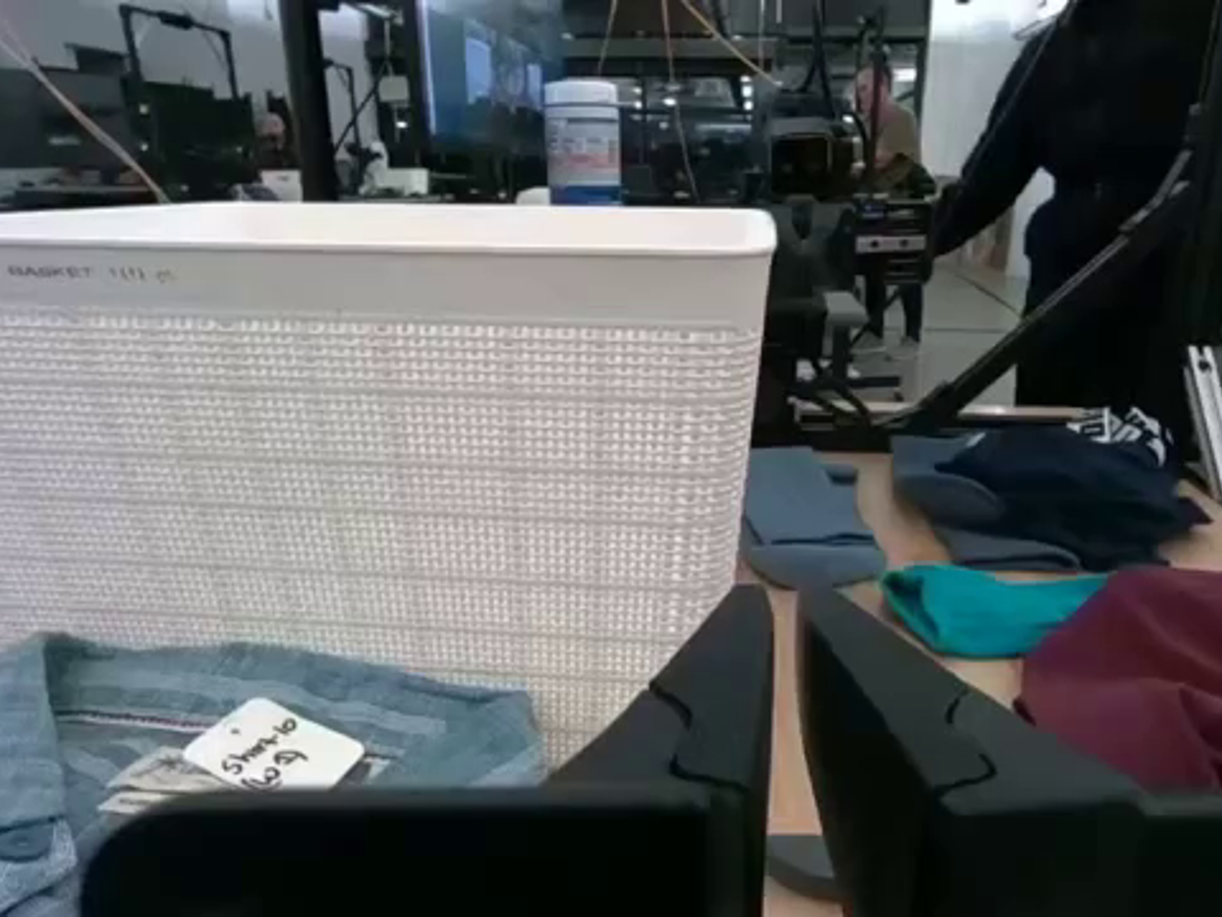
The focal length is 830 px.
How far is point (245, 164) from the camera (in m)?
4.737
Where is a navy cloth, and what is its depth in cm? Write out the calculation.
Position in the image: (1088, 497)
Edge pixels: (937, 470), (1198, 524)
Apparent size = √((1198 - 937)² + (524 - 470)²) = 267 px
Real size ≈ 18.0 cm
Distance from the camera = focal length · real size / apparent size = 830 · 18.0 / 267 = 56.0 cm
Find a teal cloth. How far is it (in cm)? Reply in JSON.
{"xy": [981, 620], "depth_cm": 44.9}
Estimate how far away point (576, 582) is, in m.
0.305
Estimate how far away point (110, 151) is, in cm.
413.9
